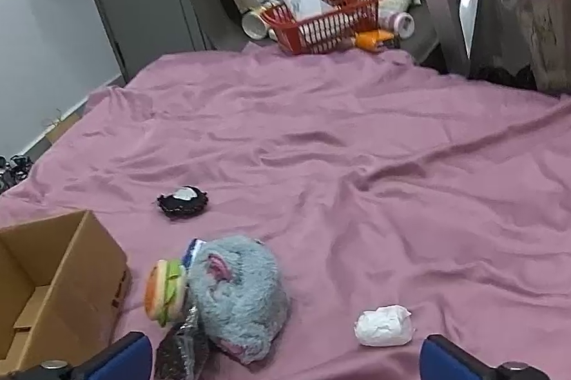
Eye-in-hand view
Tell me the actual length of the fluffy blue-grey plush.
My estimate is 0.105 meters.
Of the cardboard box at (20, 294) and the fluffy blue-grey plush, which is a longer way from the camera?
The cardboard box lies farther out.
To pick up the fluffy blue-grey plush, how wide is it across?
0.068 meters or so.
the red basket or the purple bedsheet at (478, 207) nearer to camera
The purple bedsheet, it seems.
